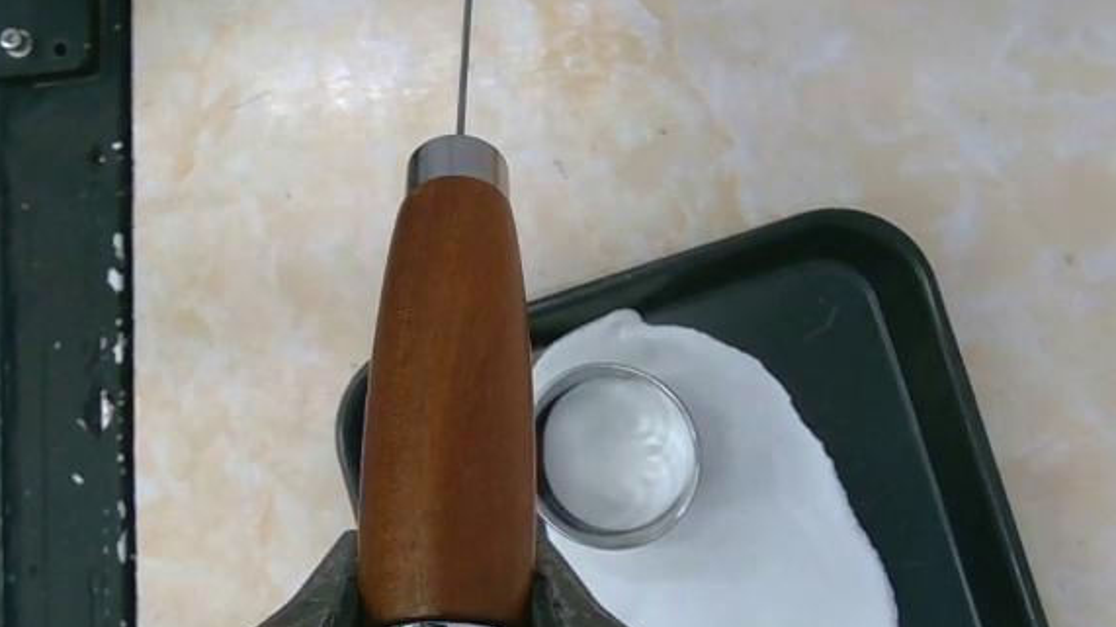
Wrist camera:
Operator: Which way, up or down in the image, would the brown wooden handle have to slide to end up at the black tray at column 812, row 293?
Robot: up
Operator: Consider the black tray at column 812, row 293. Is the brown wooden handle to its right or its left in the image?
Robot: left
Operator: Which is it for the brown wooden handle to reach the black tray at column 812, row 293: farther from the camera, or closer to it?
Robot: farther
